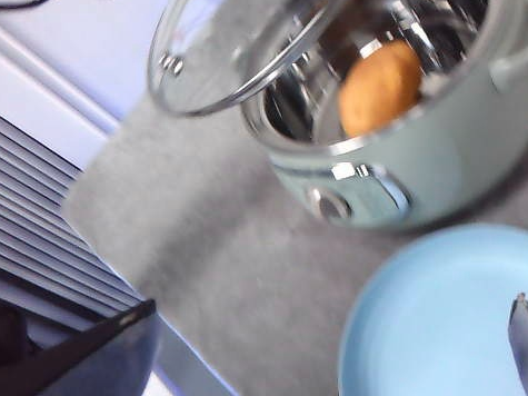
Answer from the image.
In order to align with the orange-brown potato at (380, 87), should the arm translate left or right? right
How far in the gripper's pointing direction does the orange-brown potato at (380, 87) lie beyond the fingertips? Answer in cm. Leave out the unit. 30.8
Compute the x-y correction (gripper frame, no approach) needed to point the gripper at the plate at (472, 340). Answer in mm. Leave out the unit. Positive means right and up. (+101, -147)
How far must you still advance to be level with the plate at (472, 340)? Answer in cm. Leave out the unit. 19.6
